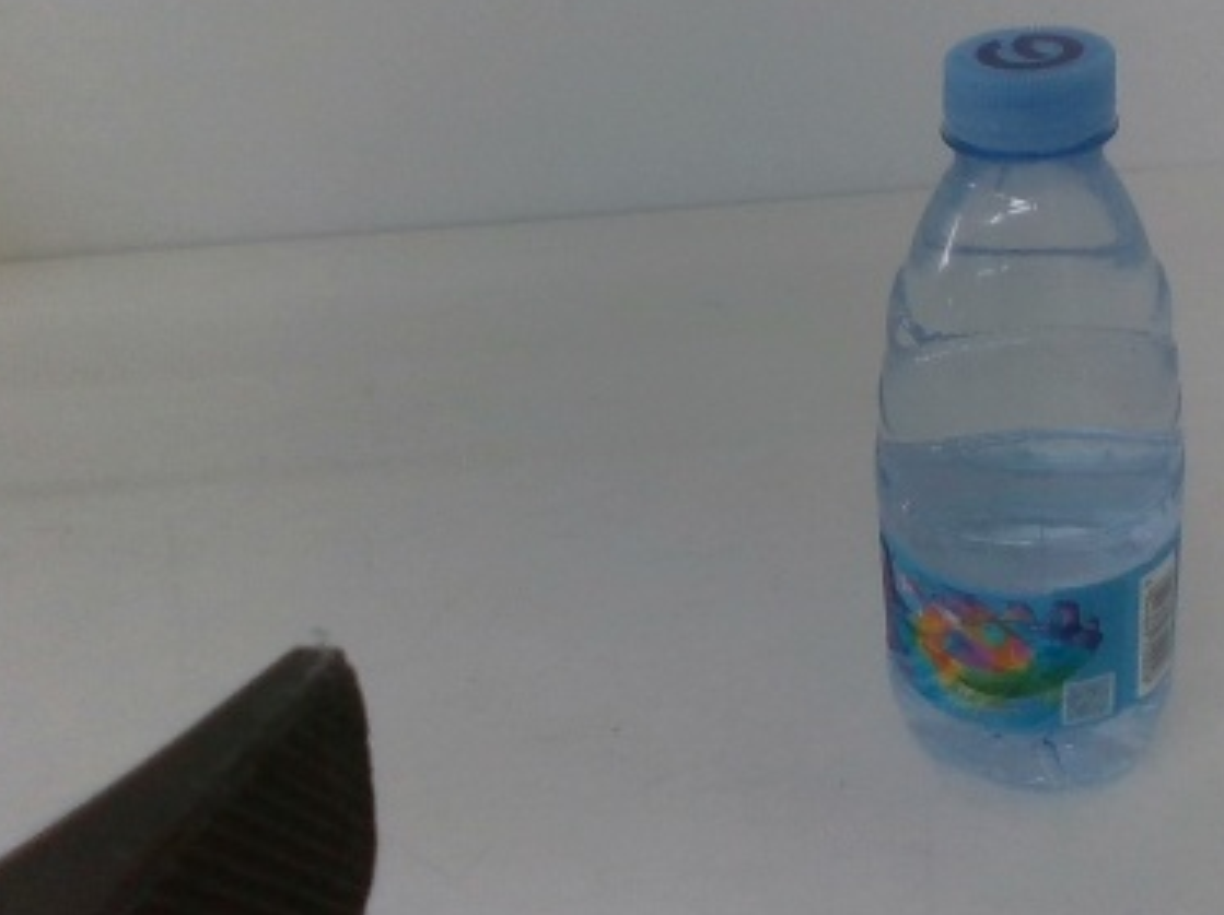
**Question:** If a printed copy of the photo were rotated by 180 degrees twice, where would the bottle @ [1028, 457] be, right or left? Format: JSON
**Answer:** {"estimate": "right"}

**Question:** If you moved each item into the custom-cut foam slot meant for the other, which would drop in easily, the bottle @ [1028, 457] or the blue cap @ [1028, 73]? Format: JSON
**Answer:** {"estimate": "the blue cap"}

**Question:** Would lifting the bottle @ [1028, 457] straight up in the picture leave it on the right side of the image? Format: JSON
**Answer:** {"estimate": "yes"}

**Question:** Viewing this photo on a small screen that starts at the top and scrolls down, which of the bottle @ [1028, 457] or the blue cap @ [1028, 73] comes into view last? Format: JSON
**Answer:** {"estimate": "the bottle"}

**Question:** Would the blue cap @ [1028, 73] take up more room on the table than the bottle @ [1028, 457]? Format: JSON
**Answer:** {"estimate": "no"}

